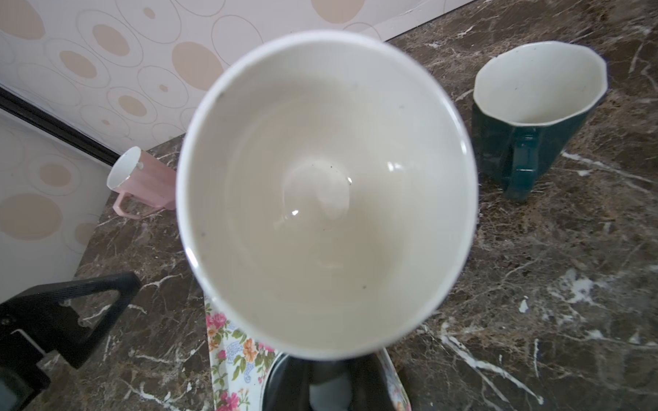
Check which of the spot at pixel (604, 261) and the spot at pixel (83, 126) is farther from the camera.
spot at pixel (83, 126)
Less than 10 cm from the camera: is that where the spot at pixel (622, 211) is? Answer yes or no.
no
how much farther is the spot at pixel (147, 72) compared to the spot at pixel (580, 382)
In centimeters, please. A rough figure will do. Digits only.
36
